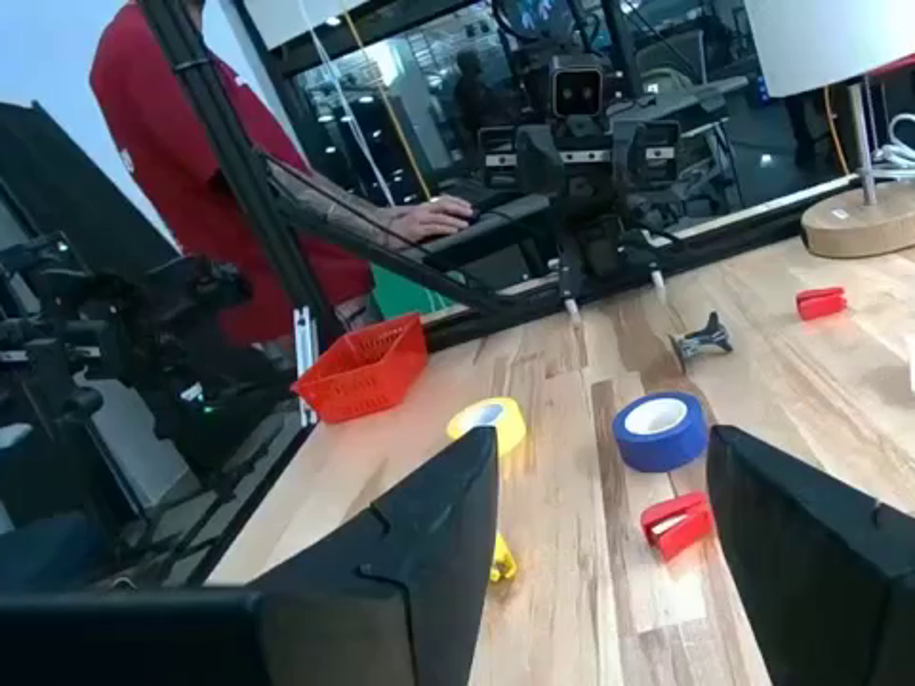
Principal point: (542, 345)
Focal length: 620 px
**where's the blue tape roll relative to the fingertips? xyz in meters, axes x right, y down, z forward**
0.065, 0.036, 0.324

